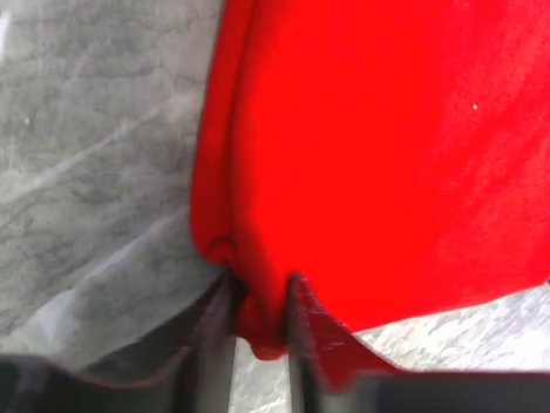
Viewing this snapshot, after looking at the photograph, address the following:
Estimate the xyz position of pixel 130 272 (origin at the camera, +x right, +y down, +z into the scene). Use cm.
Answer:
(-4.1, 1.9, 13.1)

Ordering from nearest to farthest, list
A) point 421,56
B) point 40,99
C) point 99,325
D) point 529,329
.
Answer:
point 40,99 < point 99,325 < point 421,56 < point 529,329

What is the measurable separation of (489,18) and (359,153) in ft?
0.24

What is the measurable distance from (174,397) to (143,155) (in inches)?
2.92

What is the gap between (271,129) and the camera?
0.13 m

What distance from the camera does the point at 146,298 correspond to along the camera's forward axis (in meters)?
0.14

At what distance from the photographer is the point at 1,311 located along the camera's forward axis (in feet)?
0.37

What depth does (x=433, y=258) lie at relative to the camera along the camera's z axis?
0.20 meters

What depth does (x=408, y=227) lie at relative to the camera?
18.6 cm

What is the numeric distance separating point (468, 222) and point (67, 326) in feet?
0.56

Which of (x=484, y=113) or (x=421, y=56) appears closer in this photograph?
(x=421, y=56)

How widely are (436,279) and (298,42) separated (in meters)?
0.13

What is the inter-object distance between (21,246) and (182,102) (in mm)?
53

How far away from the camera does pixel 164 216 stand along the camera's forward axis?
130mm

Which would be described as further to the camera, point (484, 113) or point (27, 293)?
point (484, 113)

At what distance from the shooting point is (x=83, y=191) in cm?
11.5

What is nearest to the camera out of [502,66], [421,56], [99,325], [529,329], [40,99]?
[40,99]

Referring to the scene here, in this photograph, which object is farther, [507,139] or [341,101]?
[507,139]

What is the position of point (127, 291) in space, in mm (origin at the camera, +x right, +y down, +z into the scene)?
(-43, 25, 132)

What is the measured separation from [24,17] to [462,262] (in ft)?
0.65

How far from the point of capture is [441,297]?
21.9 centimetres

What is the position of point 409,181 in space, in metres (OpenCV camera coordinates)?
(0.052, -0.010, 0.177)

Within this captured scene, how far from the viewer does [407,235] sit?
18.7 cm
